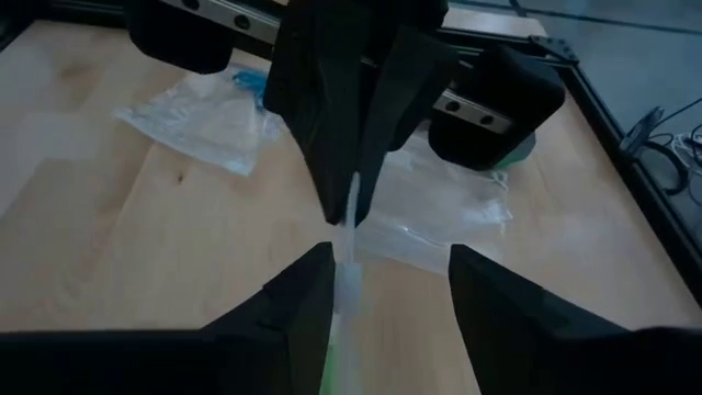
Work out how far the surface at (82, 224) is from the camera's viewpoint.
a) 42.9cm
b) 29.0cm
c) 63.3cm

b)

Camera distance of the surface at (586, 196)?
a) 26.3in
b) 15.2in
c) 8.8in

b)

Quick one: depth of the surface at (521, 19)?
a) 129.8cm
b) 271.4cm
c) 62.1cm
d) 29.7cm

c)

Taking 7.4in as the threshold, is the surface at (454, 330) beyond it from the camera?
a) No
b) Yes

b)

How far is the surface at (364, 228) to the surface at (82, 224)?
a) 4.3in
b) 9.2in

b)

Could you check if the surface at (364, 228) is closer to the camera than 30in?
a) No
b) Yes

b)

